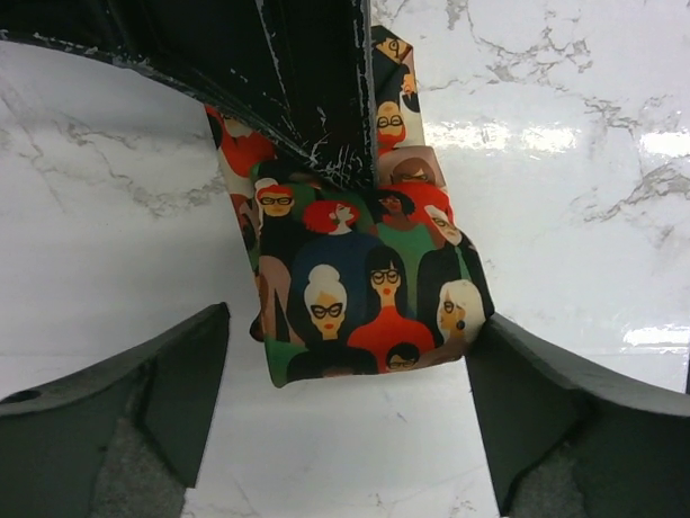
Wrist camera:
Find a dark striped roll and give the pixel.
Not in the image.

Point to a white marble desk.
(567, 155)

So is the spot at pixel (454, 207) further from the camera than 12 centimetres, would you say? Return a boolean.
True

Depth reading at the spot at pixel (11, 450)? (in centimetres) Digits only.
5.4

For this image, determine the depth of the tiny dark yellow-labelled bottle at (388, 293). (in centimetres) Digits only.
Tiny dark yellow-labelled bottle not found.

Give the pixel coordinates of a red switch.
Not in the image.

